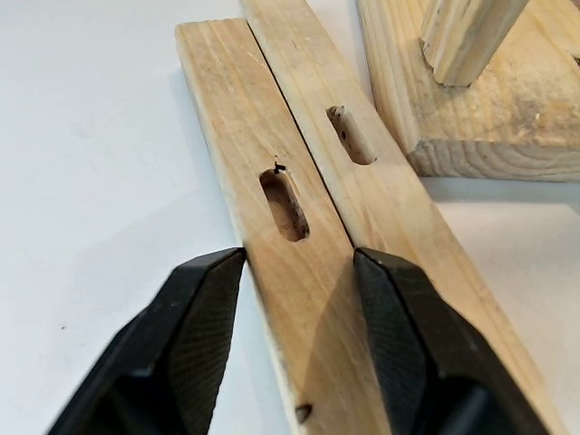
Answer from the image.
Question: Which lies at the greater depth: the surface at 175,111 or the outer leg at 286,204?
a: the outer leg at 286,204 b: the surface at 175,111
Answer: b

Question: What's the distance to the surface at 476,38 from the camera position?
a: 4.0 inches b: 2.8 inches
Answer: a

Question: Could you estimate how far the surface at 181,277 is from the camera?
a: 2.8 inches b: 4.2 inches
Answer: a

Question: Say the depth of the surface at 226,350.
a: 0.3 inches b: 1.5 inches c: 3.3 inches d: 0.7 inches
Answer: c

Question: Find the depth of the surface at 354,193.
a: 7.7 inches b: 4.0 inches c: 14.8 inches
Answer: b

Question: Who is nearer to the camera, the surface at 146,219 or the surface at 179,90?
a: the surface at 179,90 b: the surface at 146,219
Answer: b

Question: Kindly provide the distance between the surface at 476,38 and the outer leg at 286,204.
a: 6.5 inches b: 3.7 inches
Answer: b

